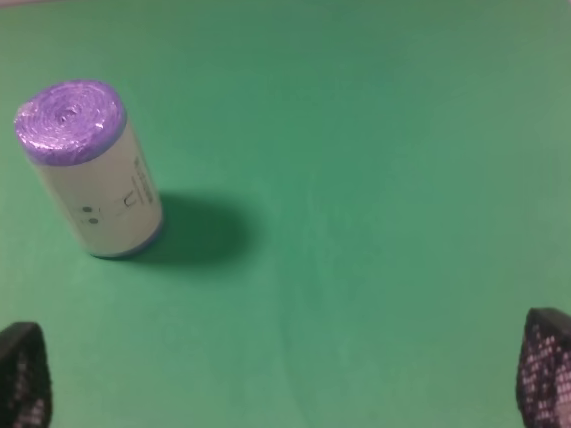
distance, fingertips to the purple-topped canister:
0.262 metres
